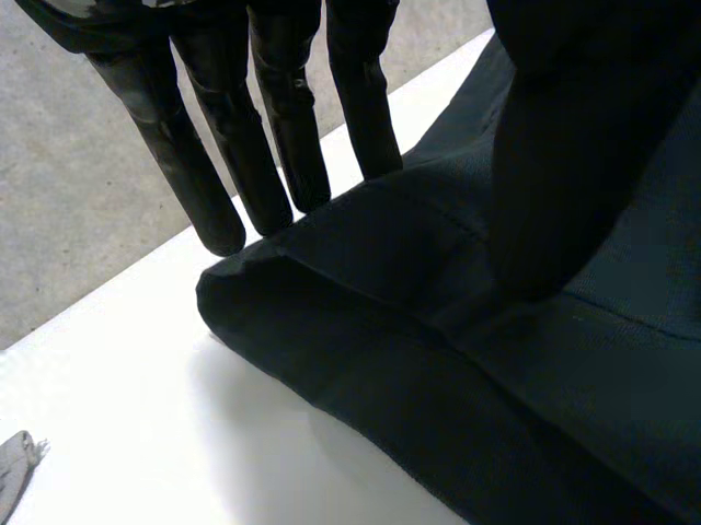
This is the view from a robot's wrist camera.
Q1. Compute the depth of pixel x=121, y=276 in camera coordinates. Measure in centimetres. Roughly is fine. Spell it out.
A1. Forty-seven centimetres.

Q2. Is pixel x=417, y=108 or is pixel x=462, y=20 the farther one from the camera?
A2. Pixel x=462, y=20.

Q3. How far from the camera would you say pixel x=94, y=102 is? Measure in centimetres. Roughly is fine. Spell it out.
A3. Forty-six centimetres.

